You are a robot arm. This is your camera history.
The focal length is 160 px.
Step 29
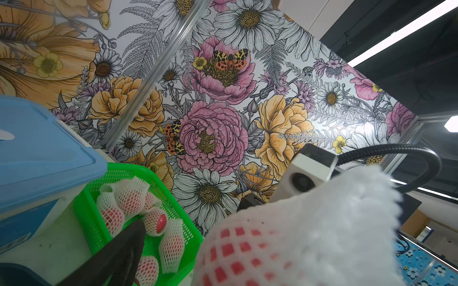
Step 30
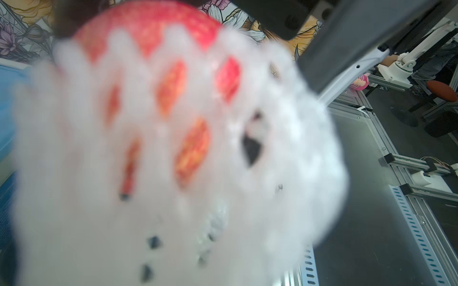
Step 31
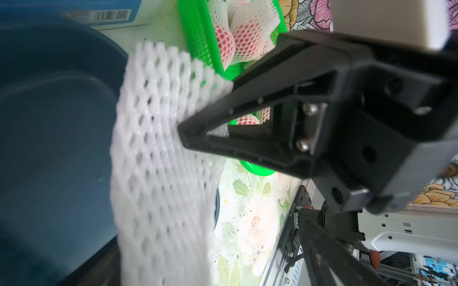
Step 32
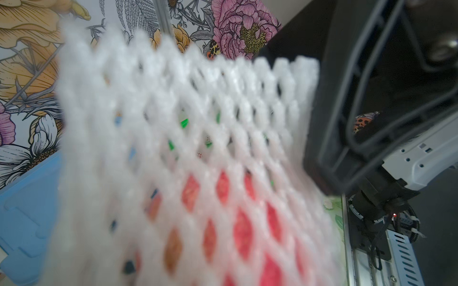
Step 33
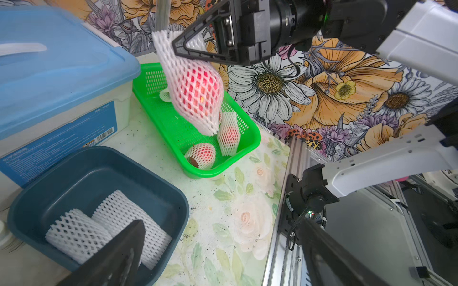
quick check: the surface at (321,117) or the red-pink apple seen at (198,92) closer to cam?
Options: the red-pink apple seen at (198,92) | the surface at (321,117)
the red-pink apple seen at (198,92)
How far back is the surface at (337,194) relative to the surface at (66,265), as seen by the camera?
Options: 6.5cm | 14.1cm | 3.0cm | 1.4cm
14.1cm
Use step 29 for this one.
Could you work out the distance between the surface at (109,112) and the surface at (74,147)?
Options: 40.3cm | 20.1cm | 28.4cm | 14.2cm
40.3cm
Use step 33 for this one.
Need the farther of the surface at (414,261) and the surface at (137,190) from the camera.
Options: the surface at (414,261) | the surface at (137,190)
the surface at (414,261)
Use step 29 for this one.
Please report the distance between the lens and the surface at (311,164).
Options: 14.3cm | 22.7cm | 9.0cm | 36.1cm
14.3cm
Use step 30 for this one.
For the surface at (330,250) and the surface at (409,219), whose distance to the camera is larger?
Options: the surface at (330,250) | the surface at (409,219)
the surface at (409,219)
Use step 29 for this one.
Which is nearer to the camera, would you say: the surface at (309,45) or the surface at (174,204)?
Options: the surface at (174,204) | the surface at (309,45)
the surface at (174,204)
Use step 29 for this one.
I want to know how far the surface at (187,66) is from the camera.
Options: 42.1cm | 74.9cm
74.9cm
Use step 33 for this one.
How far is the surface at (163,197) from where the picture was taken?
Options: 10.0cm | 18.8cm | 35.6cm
35.6cm
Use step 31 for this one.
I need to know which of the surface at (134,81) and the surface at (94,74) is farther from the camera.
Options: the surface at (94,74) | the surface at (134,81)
the surface at (94,74)
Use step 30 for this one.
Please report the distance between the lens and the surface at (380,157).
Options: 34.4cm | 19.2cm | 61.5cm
61.5cm
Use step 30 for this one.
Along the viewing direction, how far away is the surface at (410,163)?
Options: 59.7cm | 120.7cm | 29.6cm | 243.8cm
59.7cm
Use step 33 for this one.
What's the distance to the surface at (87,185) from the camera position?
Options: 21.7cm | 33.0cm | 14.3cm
33.0cm
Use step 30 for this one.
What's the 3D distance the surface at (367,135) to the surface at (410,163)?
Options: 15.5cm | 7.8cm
15.5cm
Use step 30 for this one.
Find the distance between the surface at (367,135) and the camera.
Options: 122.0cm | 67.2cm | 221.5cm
67.2cm
